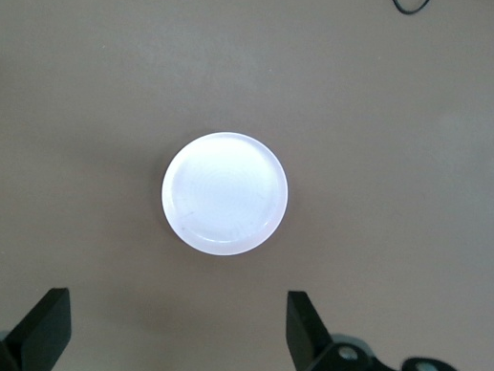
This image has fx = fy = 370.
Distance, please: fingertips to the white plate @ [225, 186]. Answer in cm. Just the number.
39.6
